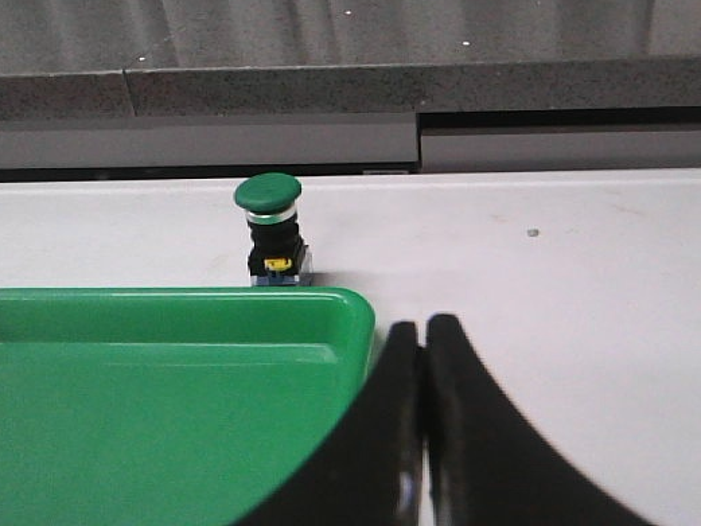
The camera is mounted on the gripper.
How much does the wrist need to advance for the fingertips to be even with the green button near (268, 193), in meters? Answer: Something like 0.253 m.
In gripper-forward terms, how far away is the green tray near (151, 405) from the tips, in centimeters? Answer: Approx. 18.1 cm.
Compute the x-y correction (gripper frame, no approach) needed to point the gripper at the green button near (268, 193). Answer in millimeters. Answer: Go 90 mm to the left and 64 mm down.
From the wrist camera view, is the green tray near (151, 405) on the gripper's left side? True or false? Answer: true
